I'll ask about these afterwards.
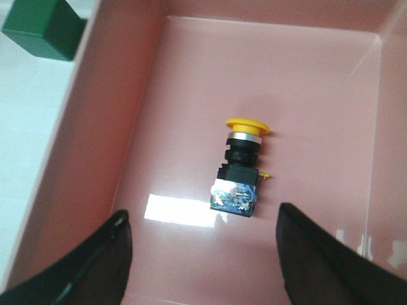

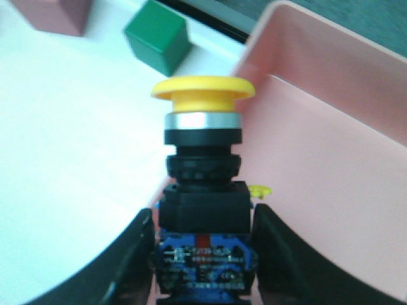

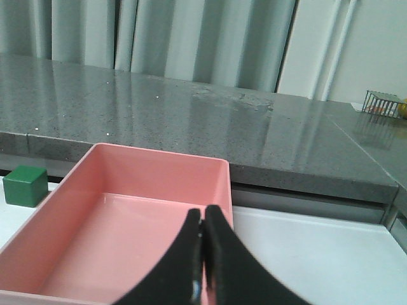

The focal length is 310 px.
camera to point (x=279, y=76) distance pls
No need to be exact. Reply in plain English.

Maybe 46 in.

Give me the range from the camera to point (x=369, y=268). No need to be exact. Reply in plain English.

Approximately 20 in.

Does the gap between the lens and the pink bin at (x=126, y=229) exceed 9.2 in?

Yes.

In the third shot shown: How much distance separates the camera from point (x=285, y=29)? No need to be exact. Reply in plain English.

44 in from the camera.

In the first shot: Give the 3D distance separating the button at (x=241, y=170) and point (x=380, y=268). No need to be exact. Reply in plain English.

I get 6 in.

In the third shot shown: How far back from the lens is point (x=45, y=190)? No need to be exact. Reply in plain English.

The depth is 22 in.

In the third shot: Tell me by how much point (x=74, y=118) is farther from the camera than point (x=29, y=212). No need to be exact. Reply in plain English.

My estimate is 6 in.

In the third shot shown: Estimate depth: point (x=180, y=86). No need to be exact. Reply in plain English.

Its depth is about 43 in.

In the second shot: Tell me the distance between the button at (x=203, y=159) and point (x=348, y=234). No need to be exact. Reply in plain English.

Just about 10 in.

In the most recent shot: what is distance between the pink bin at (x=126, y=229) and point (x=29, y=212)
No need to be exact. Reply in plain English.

That's roughly 7 in.

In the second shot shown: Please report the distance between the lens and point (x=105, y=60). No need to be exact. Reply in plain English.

It's about 14 in away.

